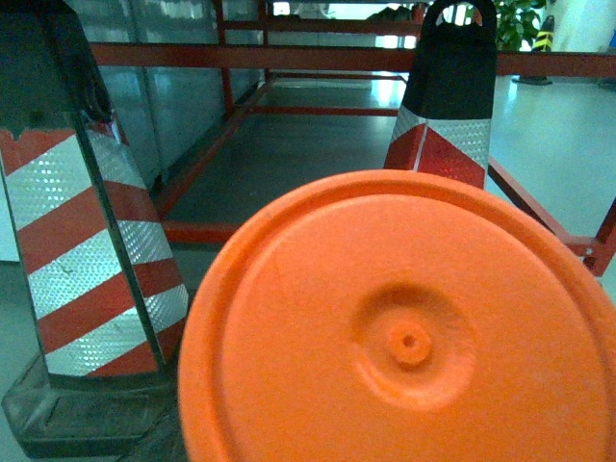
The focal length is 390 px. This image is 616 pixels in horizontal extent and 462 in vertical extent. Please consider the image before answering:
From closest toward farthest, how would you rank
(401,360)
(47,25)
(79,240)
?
(401,360), (47,25), (79,240)

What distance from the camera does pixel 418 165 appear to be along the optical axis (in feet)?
1.79

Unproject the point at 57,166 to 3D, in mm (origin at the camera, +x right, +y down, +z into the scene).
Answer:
(-327, -93, 489)

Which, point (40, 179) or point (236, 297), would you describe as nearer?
point (236, 297)

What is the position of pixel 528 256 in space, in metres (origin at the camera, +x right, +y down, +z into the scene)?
(0.042, 0.003, 0.075)

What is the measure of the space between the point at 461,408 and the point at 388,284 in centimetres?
2.7

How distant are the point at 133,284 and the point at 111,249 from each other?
0.06 metres

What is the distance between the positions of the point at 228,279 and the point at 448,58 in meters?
0.52

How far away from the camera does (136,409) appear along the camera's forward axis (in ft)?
2.07

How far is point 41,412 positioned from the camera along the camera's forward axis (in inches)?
24.54

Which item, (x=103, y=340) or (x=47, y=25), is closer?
(x=47, y=25)

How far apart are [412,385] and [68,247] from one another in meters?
0.59

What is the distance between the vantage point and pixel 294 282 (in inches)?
3.10

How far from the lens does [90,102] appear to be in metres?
0.49

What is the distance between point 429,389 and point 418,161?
50.5cm

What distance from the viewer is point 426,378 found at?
0.243 ft

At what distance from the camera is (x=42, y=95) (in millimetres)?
453

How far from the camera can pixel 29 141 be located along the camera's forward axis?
47.3 cm

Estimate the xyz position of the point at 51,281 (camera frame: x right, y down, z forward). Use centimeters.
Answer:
(-38.1, 6.1, 55.7)

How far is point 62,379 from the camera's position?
0.64 m

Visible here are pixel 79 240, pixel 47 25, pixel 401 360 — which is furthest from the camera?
pixel 79 240

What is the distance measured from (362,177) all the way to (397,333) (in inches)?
1.25
